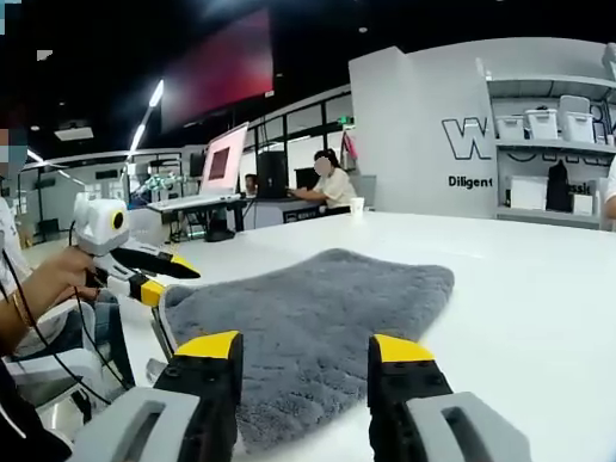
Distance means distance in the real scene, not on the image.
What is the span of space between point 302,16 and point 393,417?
2888 millimetres

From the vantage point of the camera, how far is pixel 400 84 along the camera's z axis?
245.7 cm

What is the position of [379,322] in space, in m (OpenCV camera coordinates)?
(0.070, 0.090, 0.228)

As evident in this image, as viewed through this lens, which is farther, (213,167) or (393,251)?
(213,167)

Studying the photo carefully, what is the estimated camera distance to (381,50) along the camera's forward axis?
2453mm

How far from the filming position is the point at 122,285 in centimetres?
23.6

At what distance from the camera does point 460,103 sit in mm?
2142

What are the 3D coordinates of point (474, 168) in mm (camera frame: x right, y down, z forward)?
(1782, -641, 2209)

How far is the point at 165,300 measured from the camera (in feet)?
0.813

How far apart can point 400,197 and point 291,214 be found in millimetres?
1260

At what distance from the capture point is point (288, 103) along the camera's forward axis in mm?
4432

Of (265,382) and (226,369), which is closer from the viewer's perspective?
(226,369)

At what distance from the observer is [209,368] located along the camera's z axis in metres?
0.076

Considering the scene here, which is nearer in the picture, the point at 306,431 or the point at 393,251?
the point at 306,431

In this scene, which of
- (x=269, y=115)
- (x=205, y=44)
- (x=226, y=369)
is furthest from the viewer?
(x=269, y=115)

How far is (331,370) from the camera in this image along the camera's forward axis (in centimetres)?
16.1

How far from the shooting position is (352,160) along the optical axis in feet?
9.674

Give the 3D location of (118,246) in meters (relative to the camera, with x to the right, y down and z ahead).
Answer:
(-0.265, 0.024, 0.281)

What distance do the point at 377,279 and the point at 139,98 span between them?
14.900 feet

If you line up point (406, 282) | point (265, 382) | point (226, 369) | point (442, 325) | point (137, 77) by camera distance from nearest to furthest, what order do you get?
1. point (226, 369)
2. point (265, 382)
3. point (442, 325)
4. point (406, 282)
5. point (137, 77)

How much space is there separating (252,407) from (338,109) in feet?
14.038

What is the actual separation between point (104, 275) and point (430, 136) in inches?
117.36
